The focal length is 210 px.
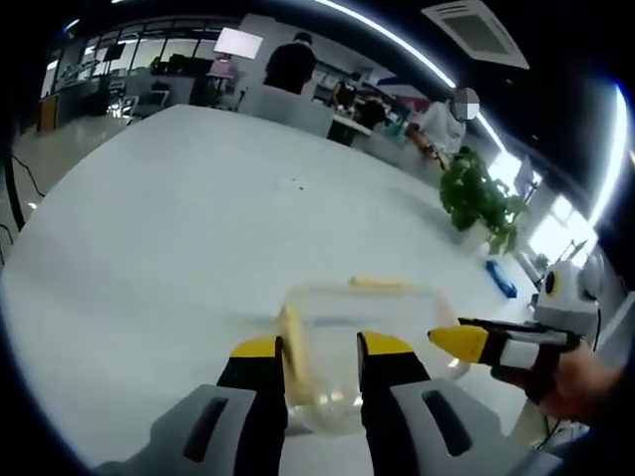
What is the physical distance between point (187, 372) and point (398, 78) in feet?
19.627

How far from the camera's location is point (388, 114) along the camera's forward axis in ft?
12.126

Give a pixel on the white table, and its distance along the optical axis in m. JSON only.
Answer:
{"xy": [177, 228], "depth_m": 0.217}

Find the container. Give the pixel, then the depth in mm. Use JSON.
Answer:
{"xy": [339, 362], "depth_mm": 163}

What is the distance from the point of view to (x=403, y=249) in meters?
0.400

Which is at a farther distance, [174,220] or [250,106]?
[250,106]

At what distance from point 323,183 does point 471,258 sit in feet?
1.770

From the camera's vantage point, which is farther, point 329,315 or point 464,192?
point 464,192

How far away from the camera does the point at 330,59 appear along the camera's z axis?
341.5 cm

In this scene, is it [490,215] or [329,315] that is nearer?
[329,315]

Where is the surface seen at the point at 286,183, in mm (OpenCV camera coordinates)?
(-62, -108, 409)

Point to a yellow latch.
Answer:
[288, 338]

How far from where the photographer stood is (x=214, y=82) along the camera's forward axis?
2.653 m

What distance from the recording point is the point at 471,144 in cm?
419.7

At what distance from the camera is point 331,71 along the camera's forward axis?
3608mm

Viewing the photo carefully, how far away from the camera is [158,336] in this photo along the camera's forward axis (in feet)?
0.409

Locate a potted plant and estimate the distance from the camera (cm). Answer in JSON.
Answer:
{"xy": [476, 198], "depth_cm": 49.8}

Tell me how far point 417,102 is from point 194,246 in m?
6.202

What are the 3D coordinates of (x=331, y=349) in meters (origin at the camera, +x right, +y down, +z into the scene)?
(0.012, 0.100, 0.171)

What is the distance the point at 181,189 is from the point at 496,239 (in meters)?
0.904

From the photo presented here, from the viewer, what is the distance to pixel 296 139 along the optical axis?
27.99 inches
